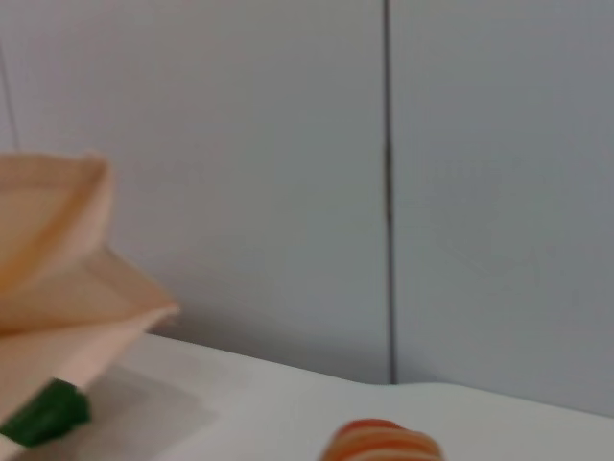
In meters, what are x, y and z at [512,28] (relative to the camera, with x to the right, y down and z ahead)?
(0.110, -0.112, 0.323)

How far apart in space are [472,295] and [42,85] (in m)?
0.413

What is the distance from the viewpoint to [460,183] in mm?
365

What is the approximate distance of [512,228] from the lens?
0.357m

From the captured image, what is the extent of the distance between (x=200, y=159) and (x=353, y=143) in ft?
0.435

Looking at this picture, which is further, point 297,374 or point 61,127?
point 61,127

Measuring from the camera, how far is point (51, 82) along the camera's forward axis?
1.695 feet

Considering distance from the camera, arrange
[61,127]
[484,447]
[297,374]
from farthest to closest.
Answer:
1. [61,127]
2. [297,374]
3. [484,447]

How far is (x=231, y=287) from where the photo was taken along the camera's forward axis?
474 millimetres

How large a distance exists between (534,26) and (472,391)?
0.219 m

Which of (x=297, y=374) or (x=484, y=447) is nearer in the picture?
(x=484, y=447)

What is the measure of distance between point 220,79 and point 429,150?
161 mm

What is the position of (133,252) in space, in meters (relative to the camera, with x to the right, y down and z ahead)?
(-0.160, 0.018, 0.520)

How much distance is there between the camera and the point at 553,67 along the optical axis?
32.1 centimetres

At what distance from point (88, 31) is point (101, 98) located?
5.3 centimetres

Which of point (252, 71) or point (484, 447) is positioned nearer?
point (484, 447)

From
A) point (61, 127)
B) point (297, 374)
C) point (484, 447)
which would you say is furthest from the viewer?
point (61, 127)

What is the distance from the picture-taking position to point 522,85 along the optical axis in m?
0.331

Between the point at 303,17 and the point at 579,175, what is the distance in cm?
19.4

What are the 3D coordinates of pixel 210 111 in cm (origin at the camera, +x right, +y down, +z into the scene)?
(-7.7, -8.9, 43.4)

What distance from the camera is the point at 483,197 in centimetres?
36.1

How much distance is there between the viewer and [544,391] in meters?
0.357

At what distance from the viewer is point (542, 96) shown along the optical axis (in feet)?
1.077
